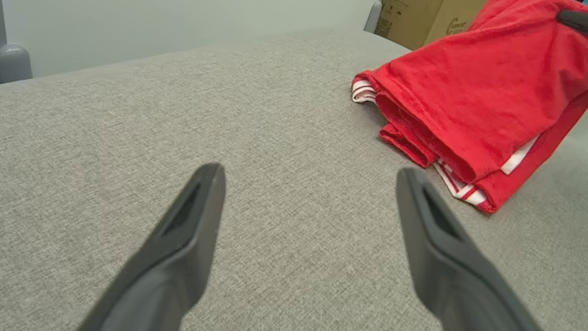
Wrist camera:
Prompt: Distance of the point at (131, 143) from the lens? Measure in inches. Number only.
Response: 9.8

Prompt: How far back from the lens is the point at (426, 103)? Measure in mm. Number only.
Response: 341

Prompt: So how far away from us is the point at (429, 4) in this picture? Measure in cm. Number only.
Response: 104.9

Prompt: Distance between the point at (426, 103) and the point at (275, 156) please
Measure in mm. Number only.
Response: 141

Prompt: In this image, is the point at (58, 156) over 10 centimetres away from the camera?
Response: Yes.

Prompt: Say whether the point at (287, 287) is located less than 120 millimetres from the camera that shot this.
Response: No.

